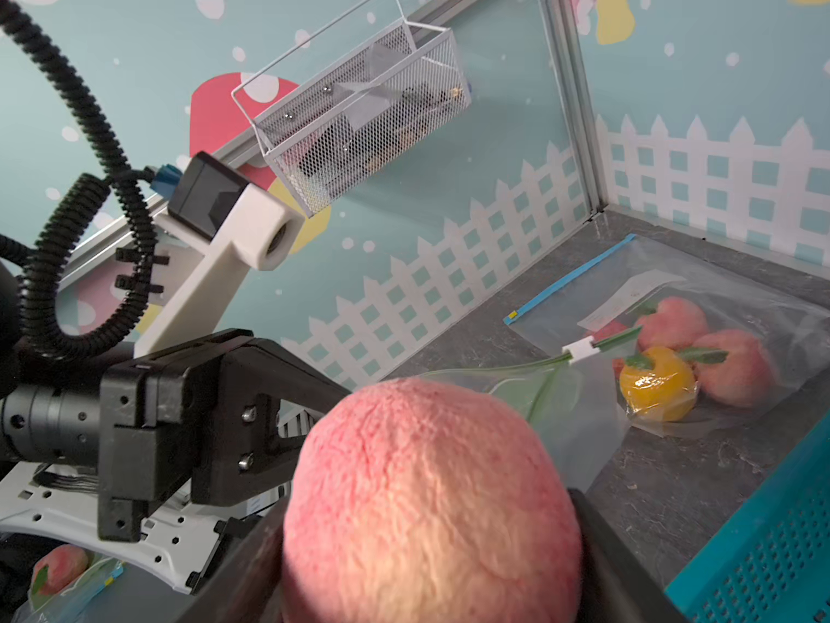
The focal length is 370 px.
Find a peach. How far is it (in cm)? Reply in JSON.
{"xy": [424, 454], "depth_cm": 7.5}
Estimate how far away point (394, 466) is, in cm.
7.4
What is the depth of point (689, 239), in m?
0.638
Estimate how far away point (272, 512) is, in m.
0.090
